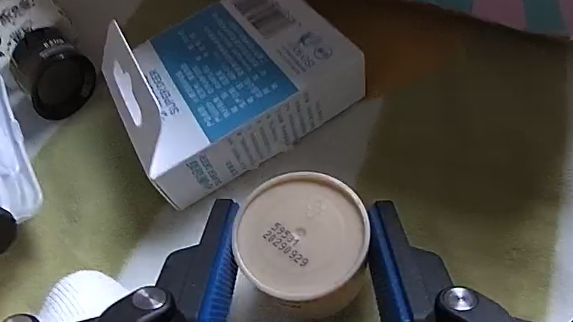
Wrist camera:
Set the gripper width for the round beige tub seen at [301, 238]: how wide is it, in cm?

3.4 centimetres

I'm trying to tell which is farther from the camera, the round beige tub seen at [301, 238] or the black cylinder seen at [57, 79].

The black cylinder

